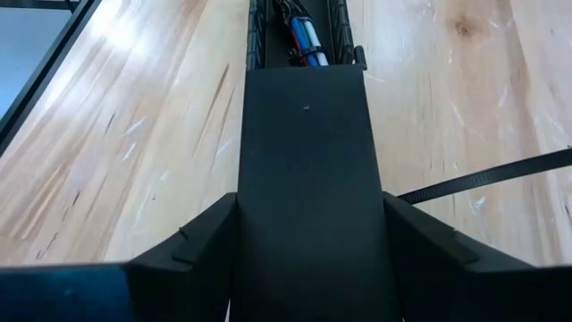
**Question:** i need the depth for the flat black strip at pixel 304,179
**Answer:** 4in

